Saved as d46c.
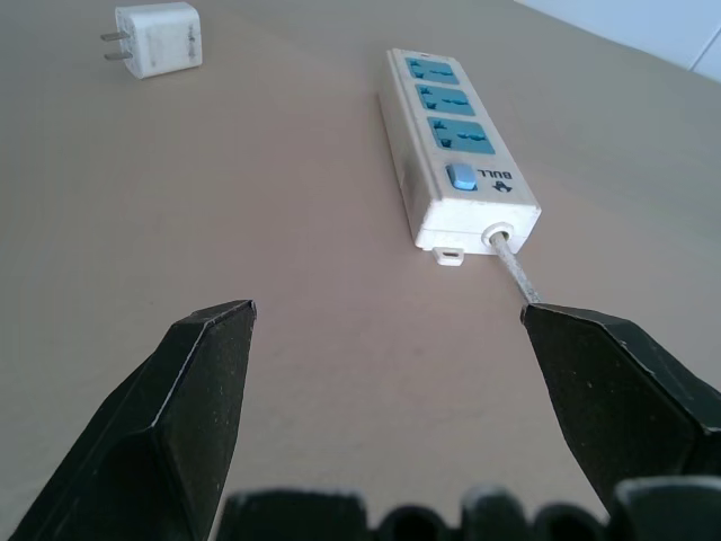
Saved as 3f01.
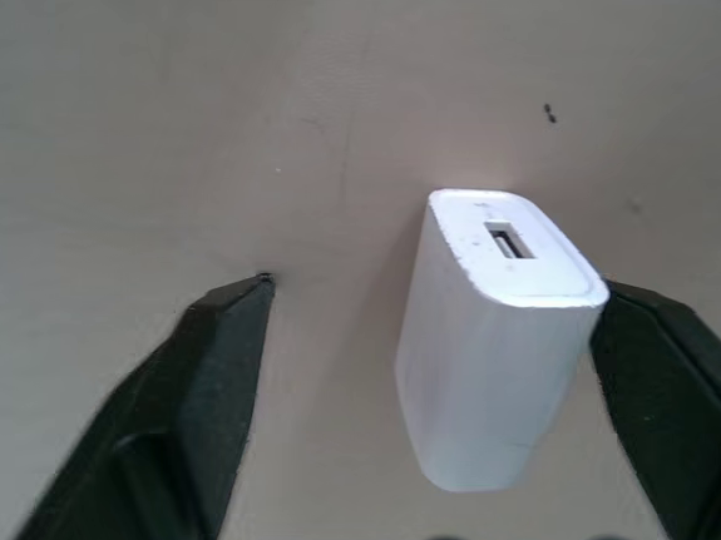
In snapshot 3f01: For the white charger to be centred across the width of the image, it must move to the left.
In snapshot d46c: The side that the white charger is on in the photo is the left.
